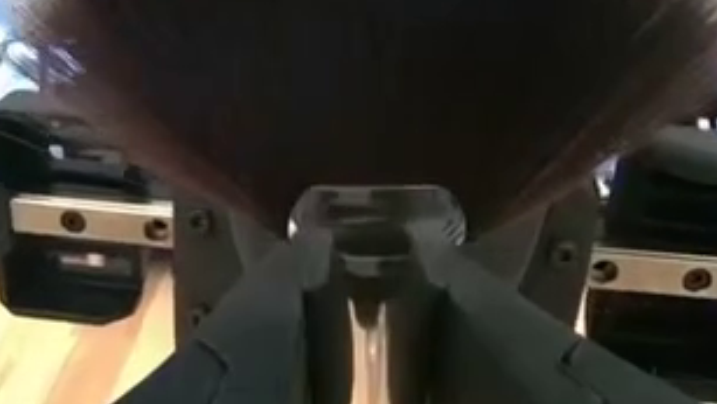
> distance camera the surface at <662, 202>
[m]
0.166m.
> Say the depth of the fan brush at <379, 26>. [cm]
8.9cm.
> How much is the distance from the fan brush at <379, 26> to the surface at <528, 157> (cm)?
2.6cm.
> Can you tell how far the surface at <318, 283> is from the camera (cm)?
8.6cm.
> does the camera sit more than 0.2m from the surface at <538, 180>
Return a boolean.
False
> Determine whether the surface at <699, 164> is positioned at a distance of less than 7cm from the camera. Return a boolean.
False
